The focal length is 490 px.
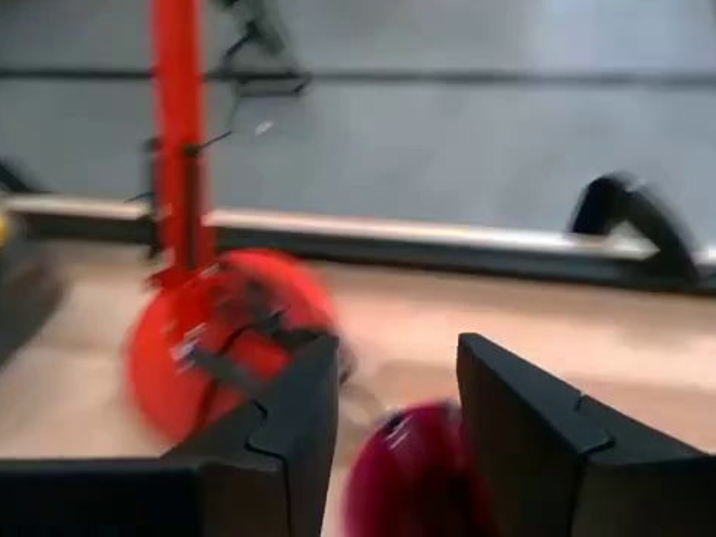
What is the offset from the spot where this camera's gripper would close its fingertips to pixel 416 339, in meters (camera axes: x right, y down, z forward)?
(0.029, 0.030, 0.223)

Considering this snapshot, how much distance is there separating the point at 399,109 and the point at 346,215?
0.484m

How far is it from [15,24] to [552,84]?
2.532 meters

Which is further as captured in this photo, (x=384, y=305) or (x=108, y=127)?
(x=108, y=127)

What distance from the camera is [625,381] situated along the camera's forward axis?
29.8cm

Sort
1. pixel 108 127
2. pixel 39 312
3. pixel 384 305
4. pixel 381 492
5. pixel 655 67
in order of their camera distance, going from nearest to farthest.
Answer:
1. pixel 381 492
2. pixel 384 305
3. pixel 39 312
4. pixel 655 67
5. pixel 108 127

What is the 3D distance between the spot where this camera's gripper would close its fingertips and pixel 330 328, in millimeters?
211

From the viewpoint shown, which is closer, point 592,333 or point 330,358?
point 330,358

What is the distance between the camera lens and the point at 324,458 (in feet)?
0.277

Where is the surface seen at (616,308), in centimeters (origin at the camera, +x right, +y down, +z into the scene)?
(17.4, 2.7, 32.4)

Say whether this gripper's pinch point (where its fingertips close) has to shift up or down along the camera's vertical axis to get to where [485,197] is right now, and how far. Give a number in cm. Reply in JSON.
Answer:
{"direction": "up", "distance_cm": 22.8}

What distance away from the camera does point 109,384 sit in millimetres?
348

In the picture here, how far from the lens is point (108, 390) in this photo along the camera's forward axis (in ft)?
1.134

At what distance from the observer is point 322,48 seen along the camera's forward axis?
76.21 inches

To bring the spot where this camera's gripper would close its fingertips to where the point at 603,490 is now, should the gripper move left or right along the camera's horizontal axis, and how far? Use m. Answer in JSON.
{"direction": "right", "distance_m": 0.017}

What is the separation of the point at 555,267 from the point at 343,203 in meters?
1.191

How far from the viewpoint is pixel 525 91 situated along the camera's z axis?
164.9cm

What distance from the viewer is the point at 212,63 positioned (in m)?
1.975

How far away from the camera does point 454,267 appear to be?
0.348 m

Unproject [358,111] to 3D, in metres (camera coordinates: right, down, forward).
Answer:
(0.003, -0.555, 1.709)

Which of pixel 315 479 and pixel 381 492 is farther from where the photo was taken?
pixel 381 492

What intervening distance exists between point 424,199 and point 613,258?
1152 mm

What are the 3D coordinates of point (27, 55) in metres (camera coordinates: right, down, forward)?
(-1.518, -0.976, 2.208)

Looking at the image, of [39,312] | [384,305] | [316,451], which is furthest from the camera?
[39,312]

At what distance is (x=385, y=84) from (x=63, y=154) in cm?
123.1

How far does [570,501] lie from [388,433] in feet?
0.407

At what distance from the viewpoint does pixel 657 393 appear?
0.291m
